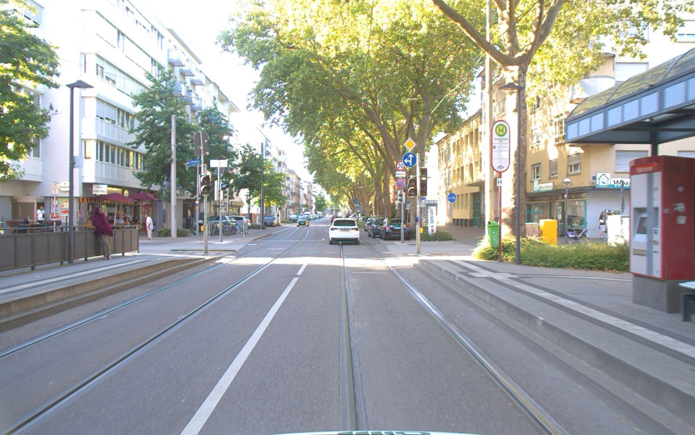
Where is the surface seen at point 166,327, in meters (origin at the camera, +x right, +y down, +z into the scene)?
(-2.64, 1.53, 8.28)

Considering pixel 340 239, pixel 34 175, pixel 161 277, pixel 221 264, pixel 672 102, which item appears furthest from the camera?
pixel 34 175

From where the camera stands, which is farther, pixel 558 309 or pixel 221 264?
pixel 221 264

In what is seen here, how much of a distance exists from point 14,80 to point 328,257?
42.1 ft

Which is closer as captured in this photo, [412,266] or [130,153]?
[412,266]

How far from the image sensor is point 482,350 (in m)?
6.90

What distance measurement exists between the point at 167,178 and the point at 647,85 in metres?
40.8

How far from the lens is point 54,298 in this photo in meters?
9.49

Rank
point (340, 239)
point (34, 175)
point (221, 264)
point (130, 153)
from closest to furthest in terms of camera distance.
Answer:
point (221, 264), point (340, 239), point (34, 175), point (130, 153)

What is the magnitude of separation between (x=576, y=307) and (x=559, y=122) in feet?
124

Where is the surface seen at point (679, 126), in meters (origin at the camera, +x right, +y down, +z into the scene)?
(4.60, -1.18, 8.24)

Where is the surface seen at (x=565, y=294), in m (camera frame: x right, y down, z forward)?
(3.31, 1.20, 9.09)

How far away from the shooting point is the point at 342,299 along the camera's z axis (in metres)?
11.0

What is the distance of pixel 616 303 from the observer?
8361 mm

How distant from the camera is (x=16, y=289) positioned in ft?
33.0

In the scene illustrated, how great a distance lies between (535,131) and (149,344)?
149ft

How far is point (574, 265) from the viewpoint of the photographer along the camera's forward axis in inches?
592

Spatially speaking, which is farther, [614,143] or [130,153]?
[130,153]

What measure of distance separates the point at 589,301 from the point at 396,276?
7.61 metres

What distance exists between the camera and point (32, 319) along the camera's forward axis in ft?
27.5

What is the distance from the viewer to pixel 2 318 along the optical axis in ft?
26.3

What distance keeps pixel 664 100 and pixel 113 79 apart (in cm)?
4143

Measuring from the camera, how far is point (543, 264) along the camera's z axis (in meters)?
15.2
